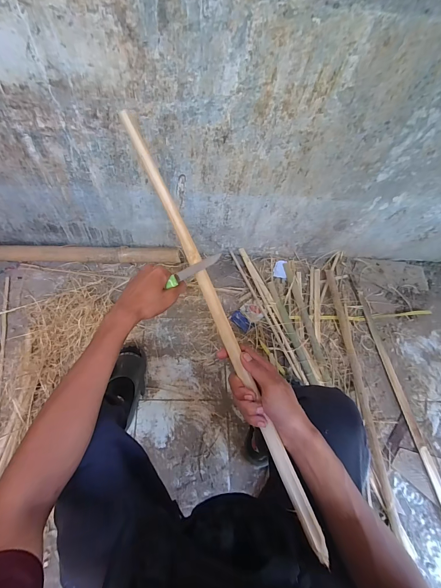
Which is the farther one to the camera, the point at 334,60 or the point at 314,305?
the point at 314,305

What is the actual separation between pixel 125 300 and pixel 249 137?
0.61m

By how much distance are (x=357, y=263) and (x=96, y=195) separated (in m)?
1.13

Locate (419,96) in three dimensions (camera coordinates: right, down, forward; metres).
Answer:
(0.484, -0.482, 0.744)

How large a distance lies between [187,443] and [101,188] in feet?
2.90

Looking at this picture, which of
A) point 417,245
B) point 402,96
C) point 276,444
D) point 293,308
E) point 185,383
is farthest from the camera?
point 417,245

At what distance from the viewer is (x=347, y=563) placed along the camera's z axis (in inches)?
15.23

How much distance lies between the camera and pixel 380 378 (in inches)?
43.10

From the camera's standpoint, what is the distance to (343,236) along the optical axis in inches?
47.69

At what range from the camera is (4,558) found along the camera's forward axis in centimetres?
24.9

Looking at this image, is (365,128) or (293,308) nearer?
(365,128)

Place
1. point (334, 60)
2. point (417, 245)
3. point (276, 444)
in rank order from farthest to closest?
point (417, 245) → point (334, 60) → point (276, 444)

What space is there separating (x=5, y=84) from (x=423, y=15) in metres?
0.91

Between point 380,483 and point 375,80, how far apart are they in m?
1.11

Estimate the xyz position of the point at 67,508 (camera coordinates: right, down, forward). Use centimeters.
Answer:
(-22.6, 31.6, 39.2)

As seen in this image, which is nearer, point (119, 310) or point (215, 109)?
point (119, 310)

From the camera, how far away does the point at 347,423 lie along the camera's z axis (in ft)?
1.45

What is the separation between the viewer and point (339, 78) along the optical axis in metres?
0.69

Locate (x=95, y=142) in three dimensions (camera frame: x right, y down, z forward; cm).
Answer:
(-35.6, -42.3, 77.6)

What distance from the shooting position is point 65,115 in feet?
2.32

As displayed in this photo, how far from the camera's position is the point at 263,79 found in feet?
2.21

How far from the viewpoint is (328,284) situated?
1231 mm

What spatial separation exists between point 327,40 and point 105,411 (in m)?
0.84
